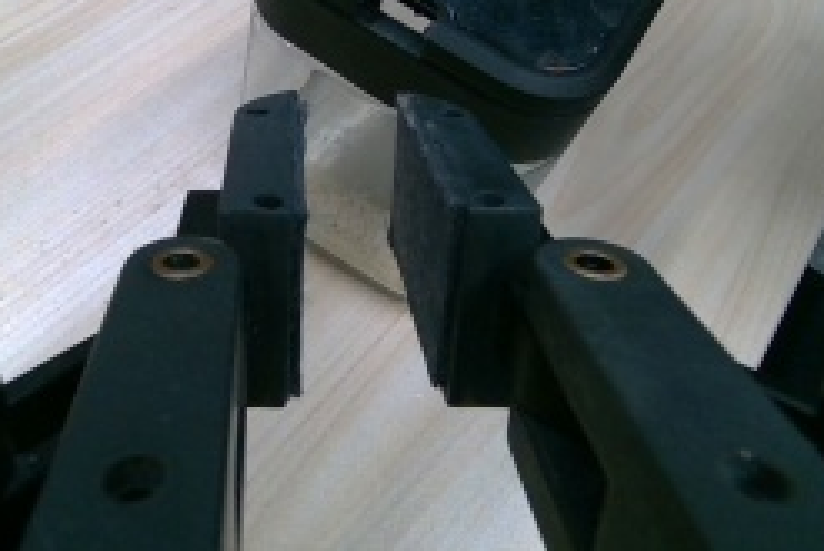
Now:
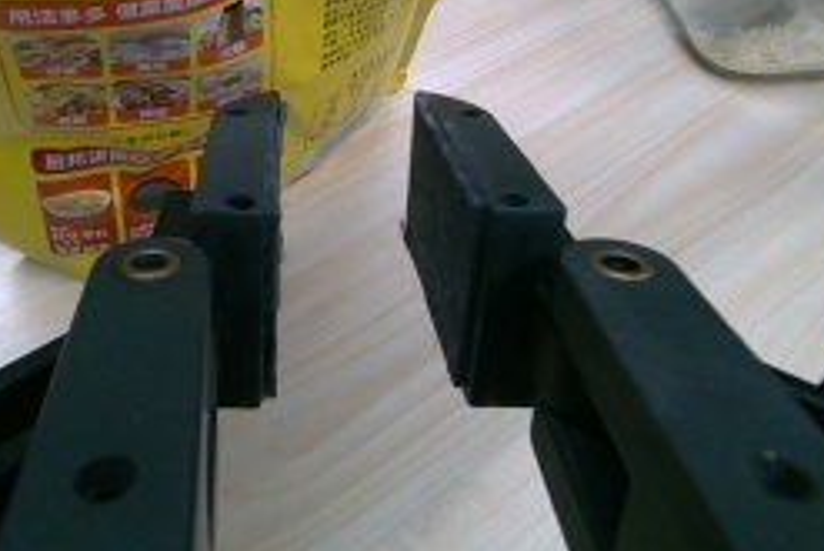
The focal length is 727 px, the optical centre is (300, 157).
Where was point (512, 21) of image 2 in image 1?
[136, 209]
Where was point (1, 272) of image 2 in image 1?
out of view
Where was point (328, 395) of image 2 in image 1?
out of view
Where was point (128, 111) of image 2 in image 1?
out of view
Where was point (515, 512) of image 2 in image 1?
out of view
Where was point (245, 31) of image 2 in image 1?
out of view
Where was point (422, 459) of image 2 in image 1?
out of view
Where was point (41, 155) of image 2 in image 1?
out of view
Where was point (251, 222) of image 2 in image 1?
on the gripper
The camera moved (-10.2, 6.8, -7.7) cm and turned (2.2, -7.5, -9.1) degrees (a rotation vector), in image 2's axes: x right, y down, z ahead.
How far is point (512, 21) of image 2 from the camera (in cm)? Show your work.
Match in image 1: (136, 209)
Lens distortion: small
Without the rotation = (136, 209) rotated by (-2.2, 7.5, 9.1) degrees = (225, 217)
Disparity in x = 225 − 512 = -287 px
Pixels from centre = 225 − 300 = -75 px
Depth = (focal length × move right − pixels from centre × move ahead) ÷ disparity = (727 × (-10.2) − (-75) × (-7.7)) ÷ (-287) = (-7415.4 − 577.5) ÷ (-287) = -7992.9 ÷ (-287) = 27.8 cm
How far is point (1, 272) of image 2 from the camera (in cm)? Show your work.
Match in image 1: out of view, so can't triangulate
Depth by eye ≈ 19.0 cm
